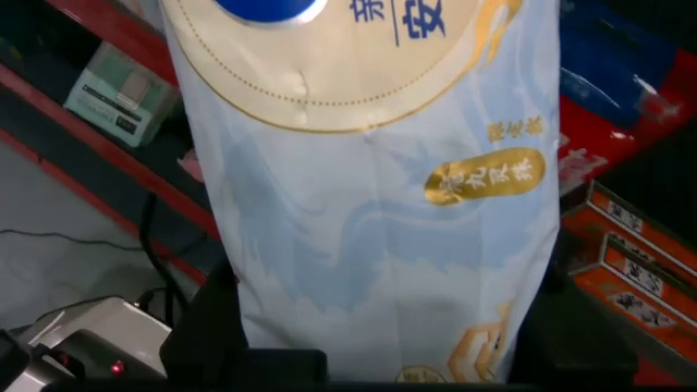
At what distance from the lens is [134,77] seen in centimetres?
73.7

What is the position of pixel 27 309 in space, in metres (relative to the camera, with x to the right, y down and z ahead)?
(-0.919, 0.332, 1.074)

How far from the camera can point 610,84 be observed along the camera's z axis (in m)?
0.233

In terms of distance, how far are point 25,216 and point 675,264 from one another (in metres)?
1.546

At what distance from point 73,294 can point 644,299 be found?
1.350 metres

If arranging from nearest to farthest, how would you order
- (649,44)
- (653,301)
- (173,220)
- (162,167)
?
(649,44) < (653,301) < (162,167) < (173,220)

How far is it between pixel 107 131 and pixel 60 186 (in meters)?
0.651

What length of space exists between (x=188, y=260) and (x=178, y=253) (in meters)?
0.043

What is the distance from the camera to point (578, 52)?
23.4cm

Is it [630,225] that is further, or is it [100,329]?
[100,329]

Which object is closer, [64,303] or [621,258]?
[621,258]

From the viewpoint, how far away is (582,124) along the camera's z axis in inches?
9.49

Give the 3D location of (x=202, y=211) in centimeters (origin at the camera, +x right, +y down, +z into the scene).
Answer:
(-29.1, 3.3, 74.8)

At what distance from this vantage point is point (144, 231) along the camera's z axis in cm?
109.5

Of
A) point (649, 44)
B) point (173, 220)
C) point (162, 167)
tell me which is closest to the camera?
point (649, 44)

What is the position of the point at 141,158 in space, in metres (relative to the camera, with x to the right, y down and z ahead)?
(-0.418, -0.077, 0.753)

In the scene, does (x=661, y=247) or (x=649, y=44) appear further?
(x=661, y=247)

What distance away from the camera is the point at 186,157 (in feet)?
2.444

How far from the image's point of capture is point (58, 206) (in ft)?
3.894

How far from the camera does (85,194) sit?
1179 mm

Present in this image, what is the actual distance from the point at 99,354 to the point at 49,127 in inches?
28.42

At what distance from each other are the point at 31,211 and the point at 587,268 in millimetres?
1481

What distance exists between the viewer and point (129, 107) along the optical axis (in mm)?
738
